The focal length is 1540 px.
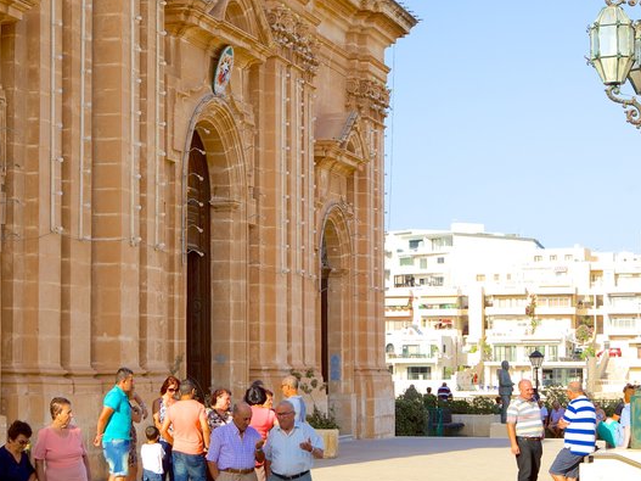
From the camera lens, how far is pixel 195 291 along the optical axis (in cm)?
2893

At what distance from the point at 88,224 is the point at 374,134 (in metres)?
17.7

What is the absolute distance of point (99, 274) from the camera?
917 inches

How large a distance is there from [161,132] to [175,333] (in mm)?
3517

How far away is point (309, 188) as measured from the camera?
33486 mm

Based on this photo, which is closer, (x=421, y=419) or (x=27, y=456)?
(x=27, y=456)

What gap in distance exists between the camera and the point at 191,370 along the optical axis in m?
28.4

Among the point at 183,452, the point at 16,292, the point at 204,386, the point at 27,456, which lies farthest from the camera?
the point at 204,386

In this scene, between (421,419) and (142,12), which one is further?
(421,419)

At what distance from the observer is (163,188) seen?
25470 mm

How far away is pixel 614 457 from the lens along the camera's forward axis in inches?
688

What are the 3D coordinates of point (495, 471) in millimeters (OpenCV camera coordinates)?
(2825, 3733, 25086)

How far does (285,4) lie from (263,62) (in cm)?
226

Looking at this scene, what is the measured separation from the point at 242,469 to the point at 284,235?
58.5ft

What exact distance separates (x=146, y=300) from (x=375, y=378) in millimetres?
15025

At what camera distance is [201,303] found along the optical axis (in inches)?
1147

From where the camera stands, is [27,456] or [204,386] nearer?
[27,456]

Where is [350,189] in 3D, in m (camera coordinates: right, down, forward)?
(0.76, -1.28, 38.56)

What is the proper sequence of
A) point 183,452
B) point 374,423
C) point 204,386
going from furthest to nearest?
point 374,423, point 204,386, point 183,452

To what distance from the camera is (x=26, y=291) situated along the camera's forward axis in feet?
69.5

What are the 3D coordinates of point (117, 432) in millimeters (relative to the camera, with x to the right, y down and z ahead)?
(-2203, 2085, 16663)

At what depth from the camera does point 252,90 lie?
31.1 meters

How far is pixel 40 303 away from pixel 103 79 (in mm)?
4034
